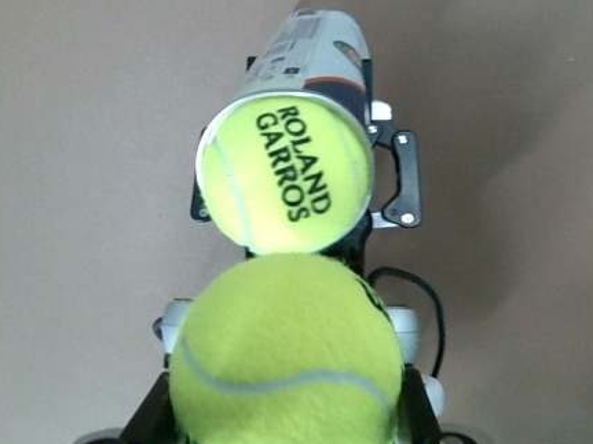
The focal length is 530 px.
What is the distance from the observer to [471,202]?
0.45m

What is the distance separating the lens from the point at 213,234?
499 millimetres

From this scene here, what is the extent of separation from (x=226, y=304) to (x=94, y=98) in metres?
0.36

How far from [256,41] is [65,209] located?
0.25 metres

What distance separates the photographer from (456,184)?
438mm

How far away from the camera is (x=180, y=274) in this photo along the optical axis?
0.53m

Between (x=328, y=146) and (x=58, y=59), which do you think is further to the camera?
(x=58, y=59)

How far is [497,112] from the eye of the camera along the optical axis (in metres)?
0.40

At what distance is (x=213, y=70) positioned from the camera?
16.13 inches

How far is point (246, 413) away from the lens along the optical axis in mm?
121

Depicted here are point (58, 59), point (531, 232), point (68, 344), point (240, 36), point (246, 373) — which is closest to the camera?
point (246, 373)

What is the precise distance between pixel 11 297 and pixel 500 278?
0.50 meters

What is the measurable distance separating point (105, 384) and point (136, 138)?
0.33m

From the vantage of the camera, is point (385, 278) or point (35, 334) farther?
point (35, 334)

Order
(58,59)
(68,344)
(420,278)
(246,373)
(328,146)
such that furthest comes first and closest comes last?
1. (68,344)
2. (420,278)
3. (58,59)
4. (328,146)
5. (246,373)

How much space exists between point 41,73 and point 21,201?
0.14 metres

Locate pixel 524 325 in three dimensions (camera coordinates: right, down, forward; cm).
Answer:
(22.3, 10.1, 51.1)

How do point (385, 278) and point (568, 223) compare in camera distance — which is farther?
point (385, 278)

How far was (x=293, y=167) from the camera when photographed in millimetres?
205

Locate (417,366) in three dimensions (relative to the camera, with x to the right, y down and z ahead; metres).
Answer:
(0.128, 0.152, 0.562)

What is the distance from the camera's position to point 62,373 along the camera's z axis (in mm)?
641

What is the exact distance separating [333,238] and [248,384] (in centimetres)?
10.5

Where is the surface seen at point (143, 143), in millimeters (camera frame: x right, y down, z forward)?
(-129, -67, 455)
